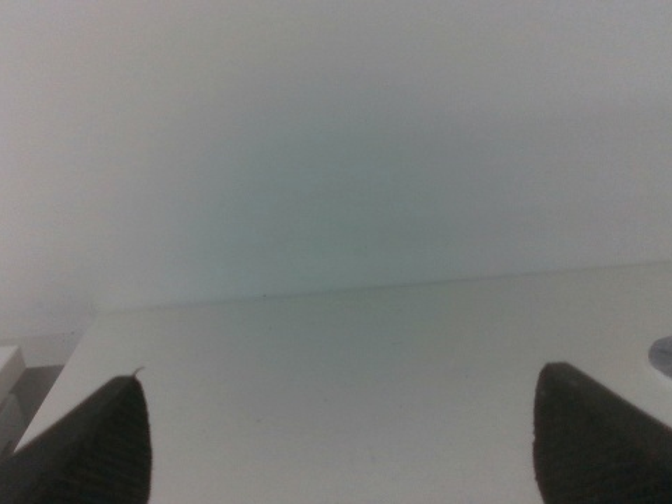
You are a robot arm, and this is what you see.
Operator: Estimate the true distance between pixel column 53, row 347 and pixel column 528, row 133. Round it. Don't use digits.
Robot: Fifty-four centimetres.
Operator: What distance is pixel column 528, row 133 from the camera at? Round it. Don't use digits.
Robot: Sixty-two centimetres.
Operator: How far is pixel column 494, row 287 from where the picture was taken? Round it. Don't use digits.
Robot: Sixty-four centimetres.
Operator: How far away does pixel column 583, row 93 sit from the point where this was shot? Round it. Don't use digits.
Robot: Sixty-one centimetres.
Operator: is pixel column 268, row 339 further away than 87 centimetres from cam
Robot: No.
Operator: How far back from the lens is pixel column 53, row 347? Round it. Don't use digits.
Robot: Sixty-eight centimetres.
Operator: In three-dimensional space, how far apart are pixel column 583, row 93 and pixel column 556, row 245? Round it. Don't use digits.
Robot: Sixteen centimetres.
